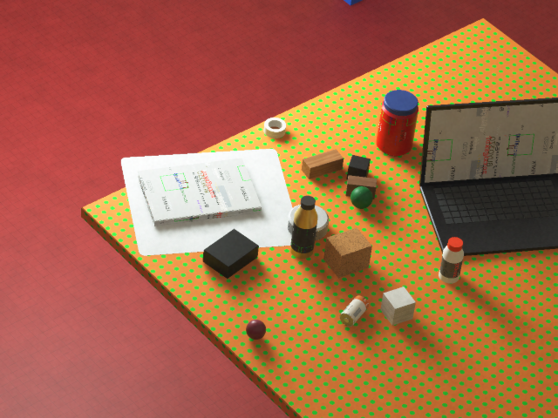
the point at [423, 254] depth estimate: 14.2 ft
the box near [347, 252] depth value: 13.9 ft
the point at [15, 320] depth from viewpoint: 16.7 ft
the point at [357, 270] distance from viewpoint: 14.0 ft
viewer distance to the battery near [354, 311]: 13.6 ft
